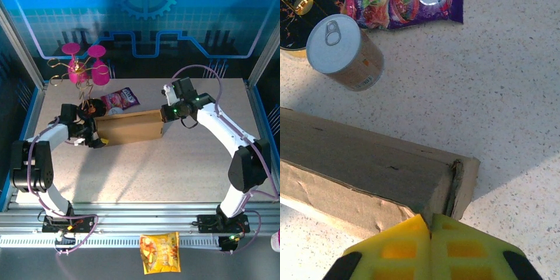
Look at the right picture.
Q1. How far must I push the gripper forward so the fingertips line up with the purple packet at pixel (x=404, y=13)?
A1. 27.2 cm.

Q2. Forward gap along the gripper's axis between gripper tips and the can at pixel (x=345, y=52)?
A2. 21.5 cm.

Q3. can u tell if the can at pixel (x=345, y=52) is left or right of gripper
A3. Left.

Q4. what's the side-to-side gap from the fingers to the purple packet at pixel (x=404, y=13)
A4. 3.4 cm left.

